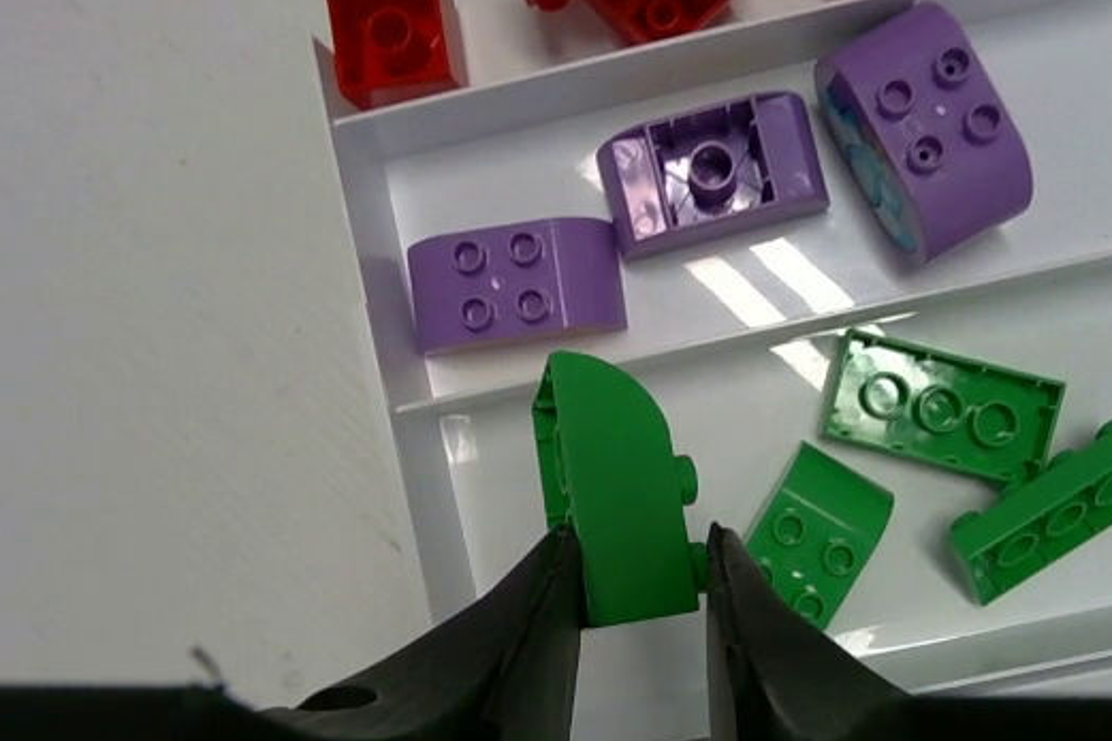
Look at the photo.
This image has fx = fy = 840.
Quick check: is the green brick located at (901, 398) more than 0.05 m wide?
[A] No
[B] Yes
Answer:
[A] No
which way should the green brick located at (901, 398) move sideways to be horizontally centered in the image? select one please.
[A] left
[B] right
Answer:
[A] left
